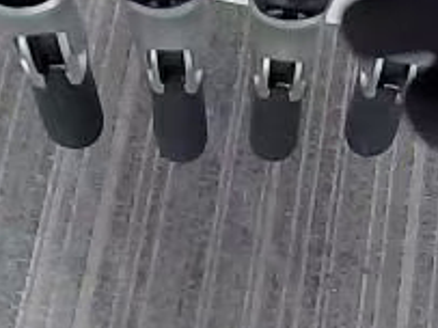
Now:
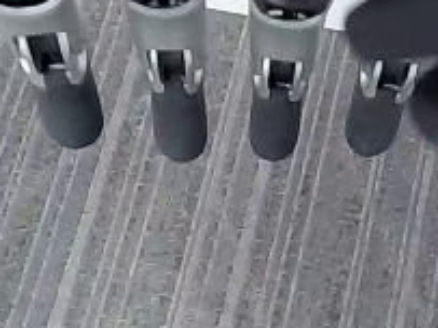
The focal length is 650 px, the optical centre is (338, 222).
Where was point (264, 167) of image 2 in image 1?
[121, 129]
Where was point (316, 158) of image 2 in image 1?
hidden
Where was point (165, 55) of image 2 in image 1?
on the gripper
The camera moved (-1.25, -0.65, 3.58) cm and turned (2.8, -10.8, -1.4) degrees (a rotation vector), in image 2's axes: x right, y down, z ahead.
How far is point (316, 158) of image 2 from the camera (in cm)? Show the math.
Match in image 1: hidden, so can't triangulate
Estimated depth ≈ 62.2 cm
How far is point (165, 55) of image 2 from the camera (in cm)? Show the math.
Match in image 1: it moves with the camera, so can't triangulate
Estimated depth ≈ 15.3 cm
